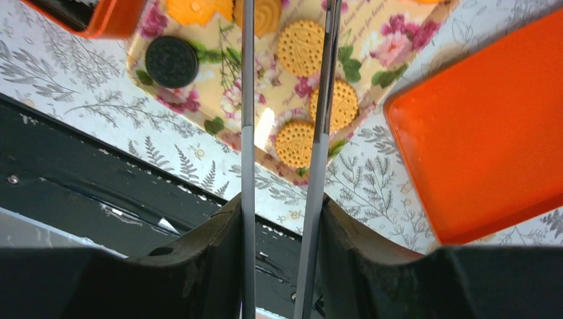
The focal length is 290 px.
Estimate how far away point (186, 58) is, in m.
0.256
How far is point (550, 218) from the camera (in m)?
0.344
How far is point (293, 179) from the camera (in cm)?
30.4
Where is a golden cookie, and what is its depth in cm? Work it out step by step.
Pixel: (301, 36)
Edge pixels: (297, 75), (302, 20)
Span in the image = √((302 - 297)² + (75 - 20)²) = 55 px
Physical span ≈ 4.7 cm
Depth = focal length × physical span / span in the image = 290 × 4.7 / 55 = 24.8 cm
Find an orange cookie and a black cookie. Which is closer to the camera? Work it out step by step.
Orange cookie: at (294, 139), depth ≈ 28.7 cm
Black cookie: at (170, 59), depth ≈ 25.6 cm
Compare the depths: 25.6 < 28.7
Answer: black cookie
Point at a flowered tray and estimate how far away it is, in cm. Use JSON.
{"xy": [388, 26], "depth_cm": 25.9}
